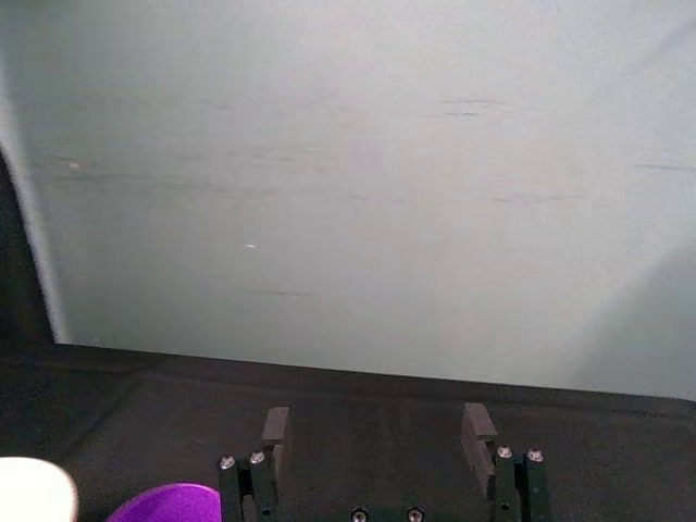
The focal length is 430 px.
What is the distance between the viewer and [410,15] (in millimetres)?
604

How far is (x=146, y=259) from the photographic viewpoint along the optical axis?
0.801 meters

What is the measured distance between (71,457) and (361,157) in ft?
1.731

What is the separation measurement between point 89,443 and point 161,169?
0.493m

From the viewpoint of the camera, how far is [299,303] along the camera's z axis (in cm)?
78.5

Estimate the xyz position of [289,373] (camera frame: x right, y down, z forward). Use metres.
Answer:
(-0.062, 0.122, 0.466)

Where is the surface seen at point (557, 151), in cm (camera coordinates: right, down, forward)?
(31.3, -16.3, 63.3)

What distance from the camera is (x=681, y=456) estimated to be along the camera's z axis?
1.193ft

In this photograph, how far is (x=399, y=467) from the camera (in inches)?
13.85

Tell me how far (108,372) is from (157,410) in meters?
0.099

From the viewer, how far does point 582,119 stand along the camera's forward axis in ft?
2.013

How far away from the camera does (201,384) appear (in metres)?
0.446

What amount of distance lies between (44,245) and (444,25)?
0.814 m

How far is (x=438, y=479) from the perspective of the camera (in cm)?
34.2

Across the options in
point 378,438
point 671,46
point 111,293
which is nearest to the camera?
point 378,438

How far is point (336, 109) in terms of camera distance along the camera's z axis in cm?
66.2

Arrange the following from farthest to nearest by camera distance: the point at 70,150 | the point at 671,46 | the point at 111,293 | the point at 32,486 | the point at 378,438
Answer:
1. the point at 111,293
2. the point at 70,150
3. the point at 671,46
4. the point at 378,438
5. the point at 32,486

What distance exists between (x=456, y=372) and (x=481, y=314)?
0.414 feet

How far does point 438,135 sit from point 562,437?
1.462 feet

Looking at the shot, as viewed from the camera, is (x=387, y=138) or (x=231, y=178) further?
(x=231, y=178)

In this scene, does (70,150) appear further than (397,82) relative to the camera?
Yes

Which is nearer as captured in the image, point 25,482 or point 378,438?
point 25,482

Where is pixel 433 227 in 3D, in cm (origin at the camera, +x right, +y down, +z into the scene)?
(14.1, -5.5, 70.0)
